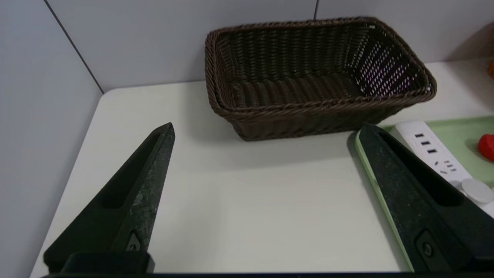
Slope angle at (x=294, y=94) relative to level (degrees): 1°
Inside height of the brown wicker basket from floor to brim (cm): 9.4 cm
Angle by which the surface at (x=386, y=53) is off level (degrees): 76°
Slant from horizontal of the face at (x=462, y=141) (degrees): 1°
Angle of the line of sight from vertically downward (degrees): 38°
